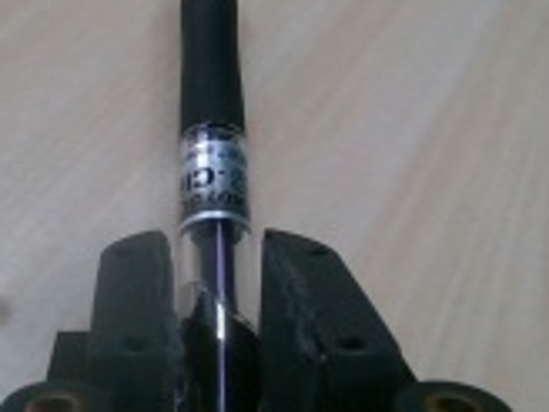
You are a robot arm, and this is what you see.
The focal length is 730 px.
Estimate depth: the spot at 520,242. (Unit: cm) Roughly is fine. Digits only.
15
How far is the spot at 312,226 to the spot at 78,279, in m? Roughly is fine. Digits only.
0.04
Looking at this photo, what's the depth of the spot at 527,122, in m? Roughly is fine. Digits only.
0.17
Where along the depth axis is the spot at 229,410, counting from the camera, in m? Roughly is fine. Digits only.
0.09
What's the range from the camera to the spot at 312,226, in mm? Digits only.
136
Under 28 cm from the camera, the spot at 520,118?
yes
